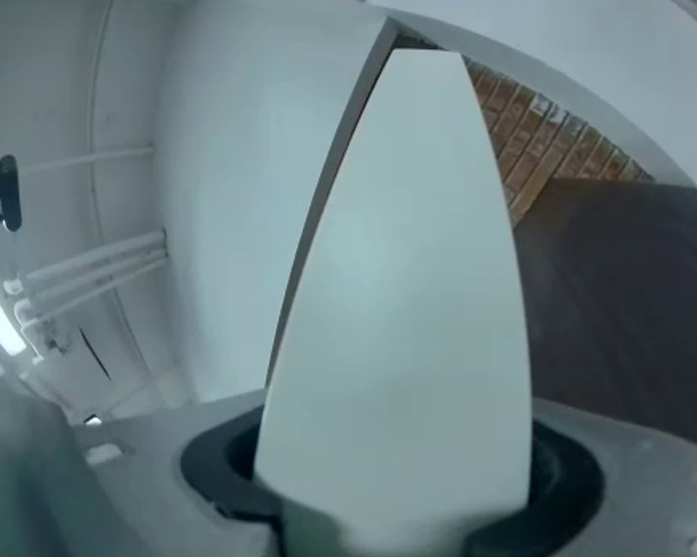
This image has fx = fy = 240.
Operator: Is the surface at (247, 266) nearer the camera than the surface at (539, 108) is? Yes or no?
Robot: no
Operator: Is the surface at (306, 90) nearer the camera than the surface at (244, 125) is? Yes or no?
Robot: yes
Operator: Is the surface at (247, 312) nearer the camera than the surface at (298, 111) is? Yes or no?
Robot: no
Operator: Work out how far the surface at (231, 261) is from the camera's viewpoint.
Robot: ~143.1 cm
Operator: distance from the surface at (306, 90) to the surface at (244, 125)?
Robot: ~40.4 cm
